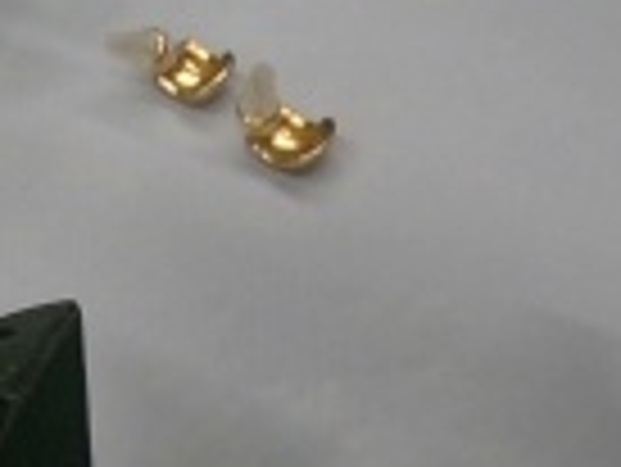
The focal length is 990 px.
| point 324,120 depth from viewpoint | 6.0 in |
| camera depth of point 24,65 | 6.4 in |
| camera-to-point 573,423 distance | 4.9 in |
| range point 573,423 to point 215,115 | 2.8 in |
| camera depth of point 151,179 | 5.8 in |
